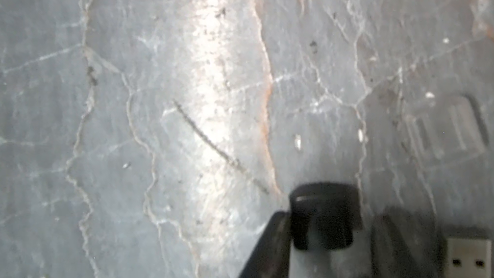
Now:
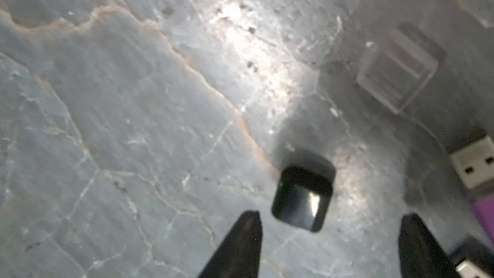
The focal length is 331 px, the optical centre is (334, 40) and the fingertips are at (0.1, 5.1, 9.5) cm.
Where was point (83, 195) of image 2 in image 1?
[43, 59]
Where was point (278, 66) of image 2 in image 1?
[337, 62]
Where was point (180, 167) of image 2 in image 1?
[172, 94]
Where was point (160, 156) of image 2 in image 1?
[160, 71]
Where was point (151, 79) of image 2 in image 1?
out of view
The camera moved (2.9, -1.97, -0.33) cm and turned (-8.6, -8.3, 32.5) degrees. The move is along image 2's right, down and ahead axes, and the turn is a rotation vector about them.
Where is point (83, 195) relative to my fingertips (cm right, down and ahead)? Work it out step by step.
Same point in image 1: (43, 59)
Lens distortion: small
With the camera's turn undone = (43, 59) rotated by (8.6, 8.3, -32.5) degrees = (158, 135)
Shift in x = 158 - 83 = 75 px
Pixels from centre = 158 - 334 = -176 px
Depth = (focal length * move right - pixels from centre * move ahead) / shift = (331 * 2.9 - (-176) * (-0.33)) / 75 = (959.9 - 58.08) / 75 = 901.82 / 75 = 12.0 cm
Right of the camera ≈ -9.1 cm
Down from the camera ≈ 5.3 cm
From the fingertips = (right, down, depth) - fingertips = (-9.1, 5.3, 12.0) - (0.1, 5.1, 9.5) = (-9.2, 0.2, 2.5) cm
Is that point where the fingertips would close? no
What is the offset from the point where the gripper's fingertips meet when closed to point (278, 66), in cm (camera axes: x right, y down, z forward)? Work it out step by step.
Same point in image 1: (337, 62)
Lens distortion: small
With the camera's turn undone = (337, 62) rotated by (8.6, 8.3, -32.5) degrees = (381, -4)
Shift in x = 381 - 278 = 103 px
Pixels from centre = 381 - 334 = 47 px
Depth = (focal length * move right - pixels from centre * move ahead) / shift = (331 * 2.9 - 47 * (-0.33)) / 103 = (959.9 - (-15.51)) / 103 = 975.41 / 103 = 9.5 cm
Right of the camera = (x - centre x) * depth / focal length = (278 - 334) * 9.5 / 331 = -1.6 cm
Down from the camera = (y - centre y) * depth / focal length = (66 - 40) * 9.5 / 331 = 0.7 cm
From the fingertips = (right, down, depth) - fingertips = (-1.6, 0.7, 9.5) - (0.1, 5.1, 9.5) = (-1.7, -4.4, 0.0) cm
Is that point where the fingertips would close? no
